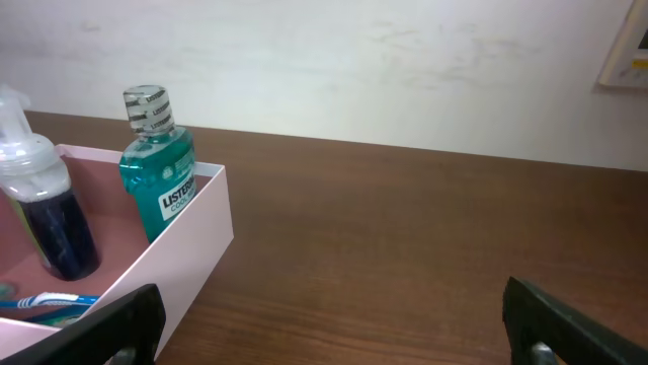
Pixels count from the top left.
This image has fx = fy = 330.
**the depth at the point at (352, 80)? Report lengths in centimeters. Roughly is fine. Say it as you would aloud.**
fifty-seven centimetres

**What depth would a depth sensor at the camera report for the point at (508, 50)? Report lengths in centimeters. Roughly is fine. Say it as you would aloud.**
fifty-one centimetres

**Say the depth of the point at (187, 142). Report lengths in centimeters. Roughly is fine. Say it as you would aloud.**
twenty-nine centimetres

